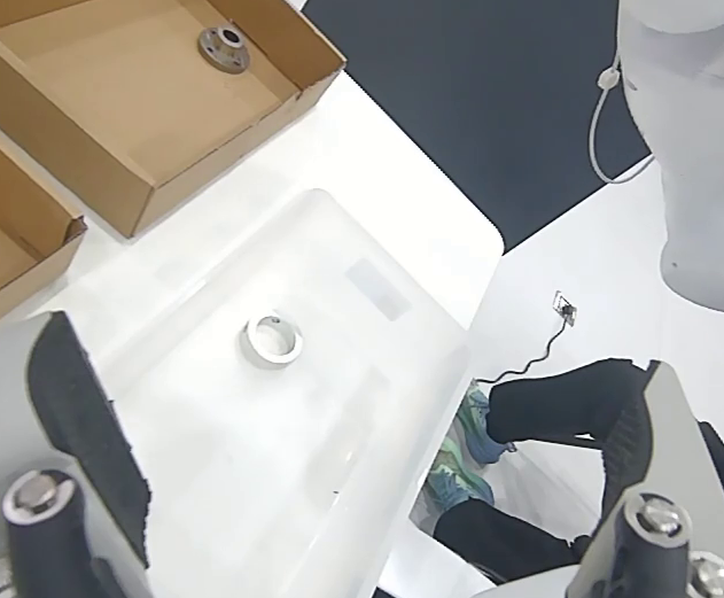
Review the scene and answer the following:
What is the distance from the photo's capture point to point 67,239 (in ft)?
1.17

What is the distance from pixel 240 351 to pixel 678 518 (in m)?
0.39

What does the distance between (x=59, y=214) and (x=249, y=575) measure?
26.8 centimetres

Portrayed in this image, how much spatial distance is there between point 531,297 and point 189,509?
2.03 m

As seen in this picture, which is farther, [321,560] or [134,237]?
[134,237]

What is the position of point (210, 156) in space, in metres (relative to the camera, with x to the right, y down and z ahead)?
(-0.119, -0.112, 0.438)

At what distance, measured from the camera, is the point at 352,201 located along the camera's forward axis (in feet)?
2.01

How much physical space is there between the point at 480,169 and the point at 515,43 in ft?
0.92

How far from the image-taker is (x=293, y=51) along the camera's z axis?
62.1cm

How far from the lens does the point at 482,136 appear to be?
4.037 feet

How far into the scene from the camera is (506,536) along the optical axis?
3.613 ft

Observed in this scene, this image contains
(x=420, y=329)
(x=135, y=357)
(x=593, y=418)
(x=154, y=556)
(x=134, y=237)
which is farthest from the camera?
(x=593, y=418)

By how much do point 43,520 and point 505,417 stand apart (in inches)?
56.10

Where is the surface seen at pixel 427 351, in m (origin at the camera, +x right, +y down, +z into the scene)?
(0.057, 0.046, 0.478)

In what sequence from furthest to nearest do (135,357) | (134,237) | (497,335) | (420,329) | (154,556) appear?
(497,335)
(420,329)
(134,237)
(135,357)
(154,556)

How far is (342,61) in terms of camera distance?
1.995 feet

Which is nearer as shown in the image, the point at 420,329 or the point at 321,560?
the point at 321,560

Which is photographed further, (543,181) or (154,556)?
(543,181)

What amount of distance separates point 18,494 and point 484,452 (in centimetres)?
149.1

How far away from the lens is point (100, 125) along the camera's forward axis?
46.4 centimetres

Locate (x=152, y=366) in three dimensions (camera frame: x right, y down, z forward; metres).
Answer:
(-0.152, 0.049, 0.393)

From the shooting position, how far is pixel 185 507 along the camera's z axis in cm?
35.8

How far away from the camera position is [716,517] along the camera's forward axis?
0.293 ft
